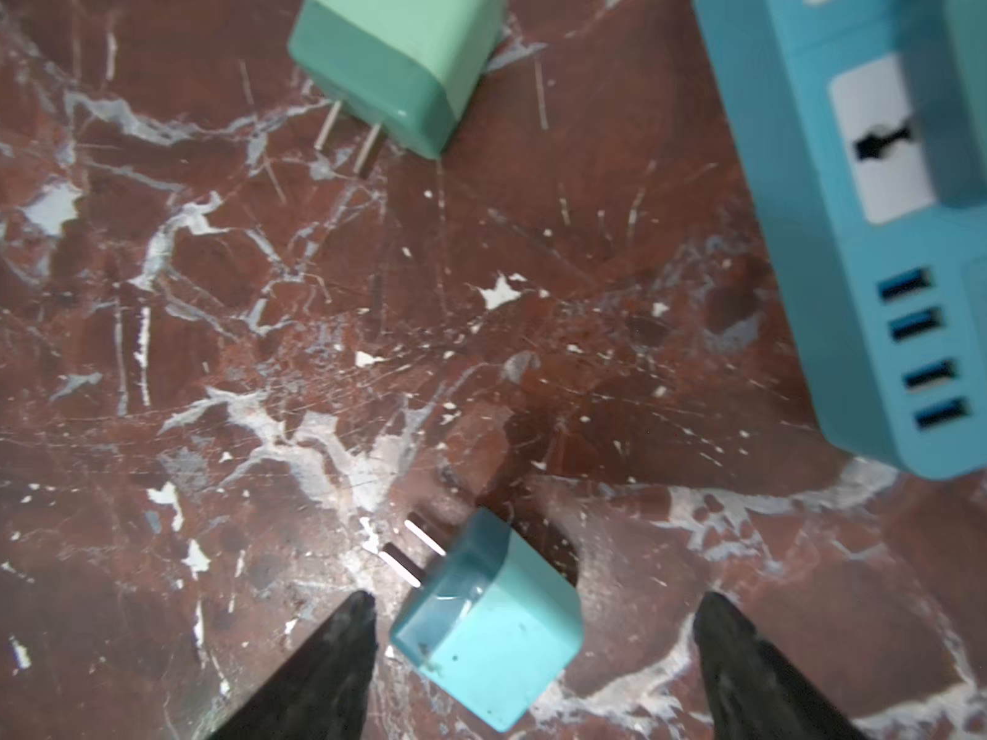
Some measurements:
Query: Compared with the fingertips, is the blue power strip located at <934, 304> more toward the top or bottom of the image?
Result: top
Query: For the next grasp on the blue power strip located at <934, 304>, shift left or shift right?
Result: right
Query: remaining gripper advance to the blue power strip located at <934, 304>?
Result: 0.034 meters
